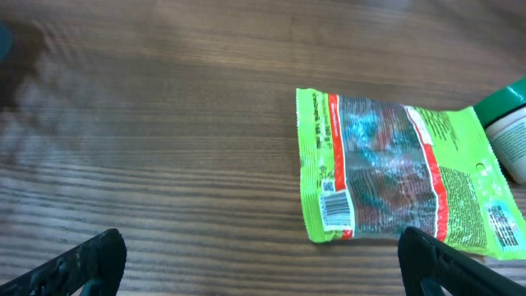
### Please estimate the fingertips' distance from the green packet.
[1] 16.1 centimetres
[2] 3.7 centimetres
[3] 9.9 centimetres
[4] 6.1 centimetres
[1]

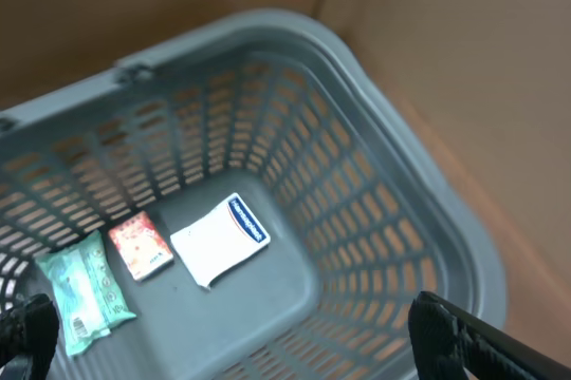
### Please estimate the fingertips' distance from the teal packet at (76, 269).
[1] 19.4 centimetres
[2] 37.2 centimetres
[2]

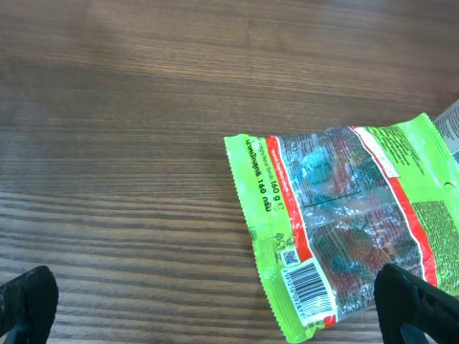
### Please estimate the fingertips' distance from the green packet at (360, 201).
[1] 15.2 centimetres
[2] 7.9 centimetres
[1]

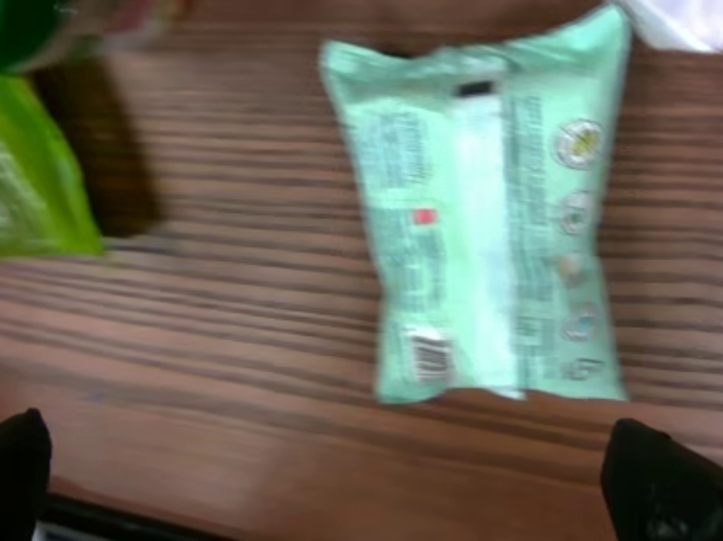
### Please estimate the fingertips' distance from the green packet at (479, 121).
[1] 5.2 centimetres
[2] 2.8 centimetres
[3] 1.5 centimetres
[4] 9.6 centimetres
[4]

